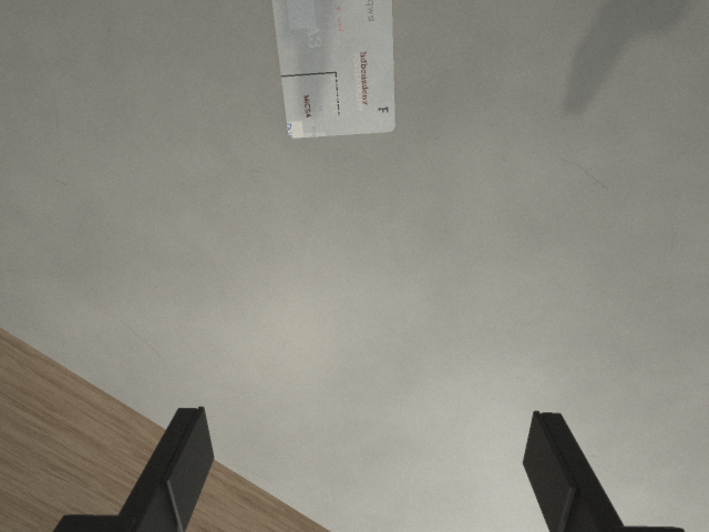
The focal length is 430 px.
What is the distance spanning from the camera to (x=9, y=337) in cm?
118.0

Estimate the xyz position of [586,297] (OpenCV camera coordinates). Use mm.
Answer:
(135, 18, 248)

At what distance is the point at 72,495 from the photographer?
142.7cm

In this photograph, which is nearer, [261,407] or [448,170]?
[448,170]

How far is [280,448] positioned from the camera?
0.303 metres

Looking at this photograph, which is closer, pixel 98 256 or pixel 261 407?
pixel 98 256

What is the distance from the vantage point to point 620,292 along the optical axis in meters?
0.246

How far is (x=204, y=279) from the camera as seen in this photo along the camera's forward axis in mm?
251

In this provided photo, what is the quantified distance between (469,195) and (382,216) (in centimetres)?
4.7

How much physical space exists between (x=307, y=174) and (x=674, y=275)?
21.2 cm

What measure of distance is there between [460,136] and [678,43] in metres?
0.104

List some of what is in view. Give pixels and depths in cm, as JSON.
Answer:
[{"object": "card", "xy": [336, 65], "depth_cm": 20.3}]

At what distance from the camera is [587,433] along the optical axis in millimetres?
289

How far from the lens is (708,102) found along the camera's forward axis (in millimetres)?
205

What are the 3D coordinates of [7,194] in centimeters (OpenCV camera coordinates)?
(-19.0, -3.9, 23.4)

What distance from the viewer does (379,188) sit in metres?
0.227

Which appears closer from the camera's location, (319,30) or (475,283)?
(319,30)

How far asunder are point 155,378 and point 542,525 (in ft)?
0.997
